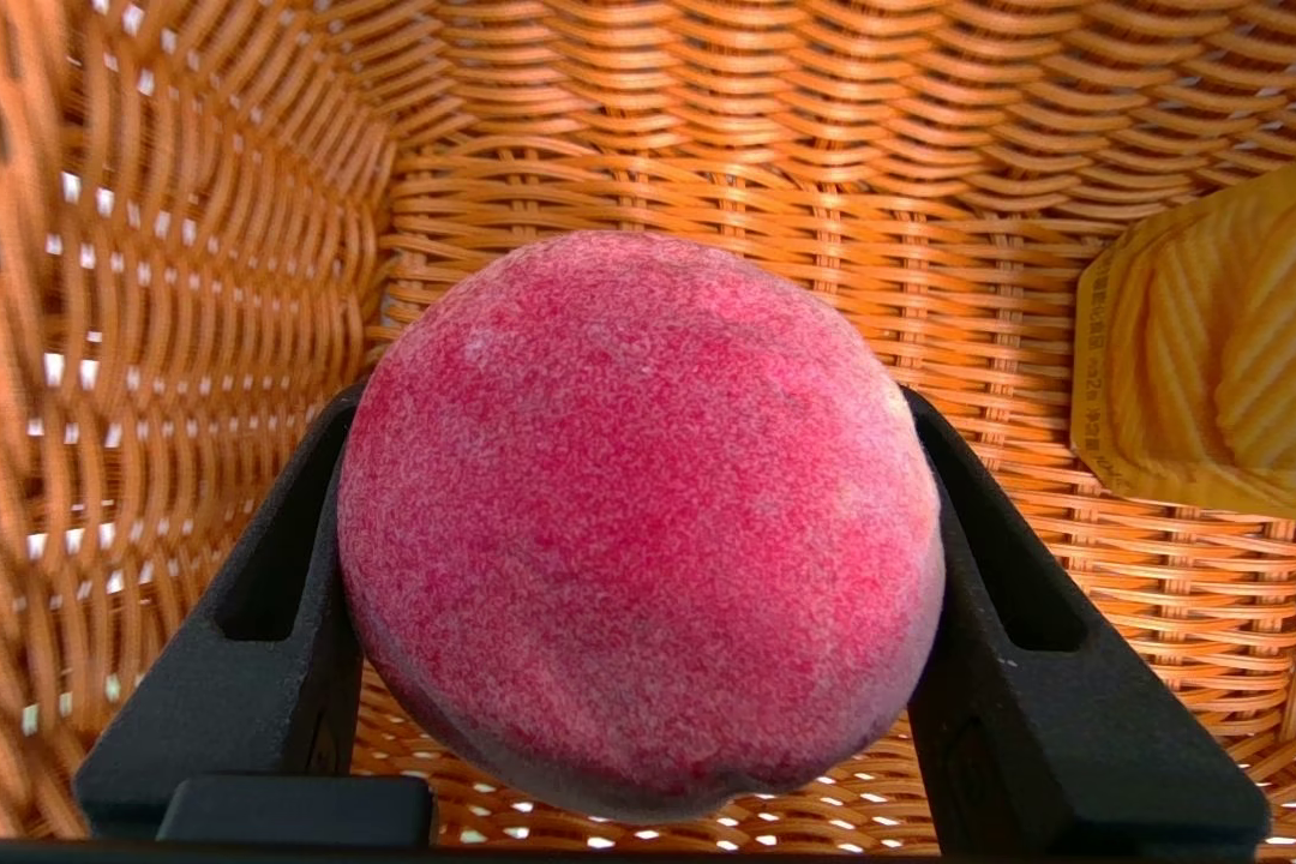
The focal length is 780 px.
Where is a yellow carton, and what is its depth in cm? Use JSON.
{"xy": [1205, 385], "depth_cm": 13.9}
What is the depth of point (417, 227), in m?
0.181
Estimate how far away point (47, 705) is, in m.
0.109
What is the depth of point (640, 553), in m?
0.078
